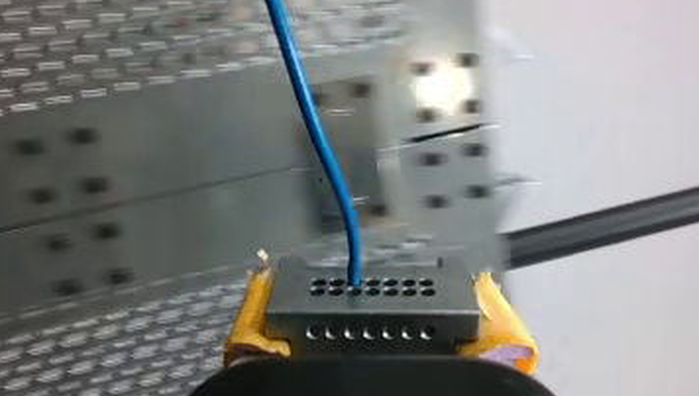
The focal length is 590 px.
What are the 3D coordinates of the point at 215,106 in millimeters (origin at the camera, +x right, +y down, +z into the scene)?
(-84, -57, 371)

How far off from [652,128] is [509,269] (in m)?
0.156

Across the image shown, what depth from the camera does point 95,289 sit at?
381 mm

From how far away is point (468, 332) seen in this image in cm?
11.4

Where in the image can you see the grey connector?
[372,302]

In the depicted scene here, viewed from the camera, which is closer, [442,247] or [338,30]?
[338,30]

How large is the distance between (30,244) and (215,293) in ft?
0.378

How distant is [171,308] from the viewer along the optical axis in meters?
0.391

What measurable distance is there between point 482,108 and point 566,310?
18.7cm

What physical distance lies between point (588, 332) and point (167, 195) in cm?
34.2

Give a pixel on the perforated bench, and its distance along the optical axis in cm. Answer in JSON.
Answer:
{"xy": [93, 40], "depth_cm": 35.4}

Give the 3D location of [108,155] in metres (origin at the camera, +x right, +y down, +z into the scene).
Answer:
(-0.147, -0.026, 0.368)

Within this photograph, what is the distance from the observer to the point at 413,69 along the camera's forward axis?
38.5 centimetres

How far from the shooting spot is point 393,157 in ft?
1.289

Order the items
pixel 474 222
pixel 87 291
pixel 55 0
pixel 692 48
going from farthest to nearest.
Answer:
pixel 692 48 > pixel 474 222 > pixel 87 291 > pixel 55 0

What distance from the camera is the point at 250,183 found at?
0.383m

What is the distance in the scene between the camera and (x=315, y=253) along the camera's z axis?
1.307 feet

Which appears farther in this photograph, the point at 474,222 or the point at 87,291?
the point at 474,222

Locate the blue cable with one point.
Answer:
[313,124]

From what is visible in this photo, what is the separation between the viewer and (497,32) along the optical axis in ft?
1.339
